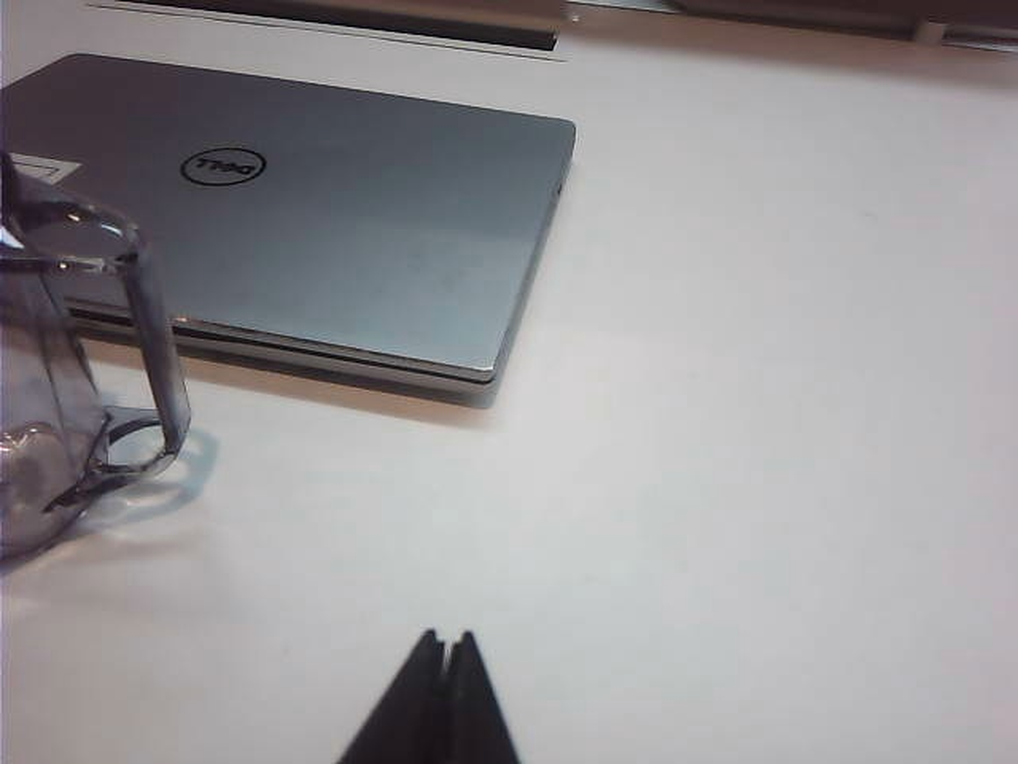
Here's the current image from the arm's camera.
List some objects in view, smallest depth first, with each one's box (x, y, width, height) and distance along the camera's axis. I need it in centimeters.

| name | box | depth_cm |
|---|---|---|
| clear glass mug | [0, 153, 189, 404] | 20.5 |
| gray Dell laptop | [2, 54, 572, 342] | 32.2 |

